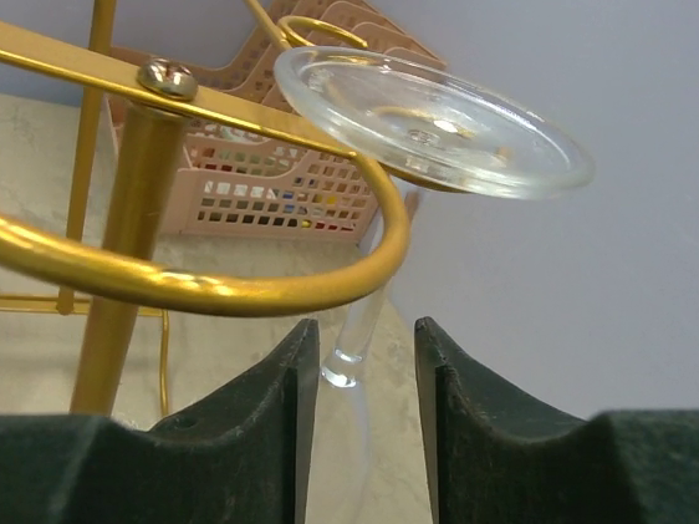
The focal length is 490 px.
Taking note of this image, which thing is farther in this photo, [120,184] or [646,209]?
[646,209]

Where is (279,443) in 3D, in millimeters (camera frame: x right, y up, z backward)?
(-13, -32, -87)

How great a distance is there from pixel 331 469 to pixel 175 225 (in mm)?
330

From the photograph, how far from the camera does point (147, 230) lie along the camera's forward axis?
0.100m

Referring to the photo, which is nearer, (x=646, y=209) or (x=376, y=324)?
(x=646, y=209)

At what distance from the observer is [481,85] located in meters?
0.539

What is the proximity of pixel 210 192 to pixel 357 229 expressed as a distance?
222mm

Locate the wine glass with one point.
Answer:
(430,123)

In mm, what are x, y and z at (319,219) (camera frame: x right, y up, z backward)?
(-40, 56, -662)

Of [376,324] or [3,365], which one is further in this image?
[376,324]

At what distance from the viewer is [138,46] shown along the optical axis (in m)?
0.746

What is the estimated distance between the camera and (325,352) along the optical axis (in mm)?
524

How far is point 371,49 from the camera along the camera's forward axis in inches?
24.20

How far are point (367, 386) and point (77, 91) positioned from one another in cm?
60.8

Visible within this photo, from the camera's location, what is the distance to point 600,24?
0.427m

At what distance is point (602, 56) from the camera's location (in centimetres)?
42.3

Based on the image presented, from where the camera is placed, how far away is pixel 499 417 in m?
0.071

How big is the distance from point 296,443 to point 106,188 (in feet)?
1.922
